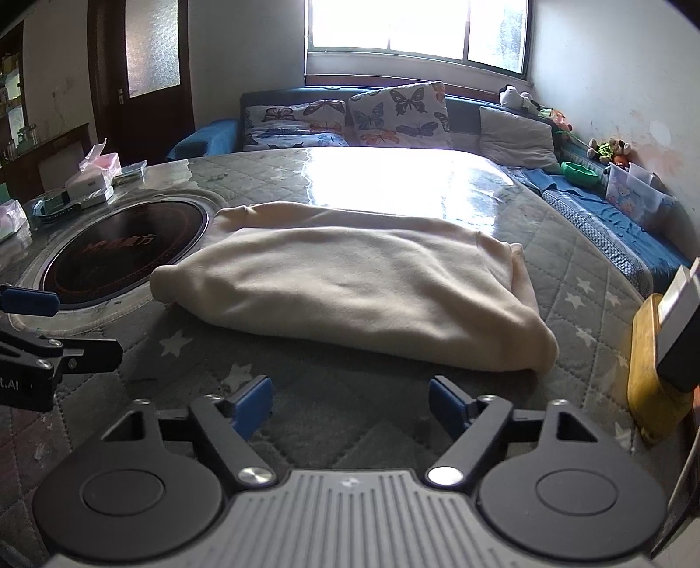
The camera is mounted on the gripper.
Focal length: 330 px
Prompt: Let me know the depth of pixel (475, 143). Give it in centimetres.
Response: about 200.1 cm

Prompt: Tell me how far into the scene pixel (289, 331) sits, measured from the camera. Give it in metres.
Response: about 0.198 m

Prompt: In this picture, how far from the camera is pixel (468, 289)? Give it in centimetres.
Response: about 21.1 cm

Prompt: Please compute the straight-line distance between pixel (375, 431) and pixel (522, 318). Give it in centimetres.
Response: about 10.9 cm

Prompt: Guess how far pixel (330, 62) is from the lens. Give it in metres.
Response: about 2.199 m

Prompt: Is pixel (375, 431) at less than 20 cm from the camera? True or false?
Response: true

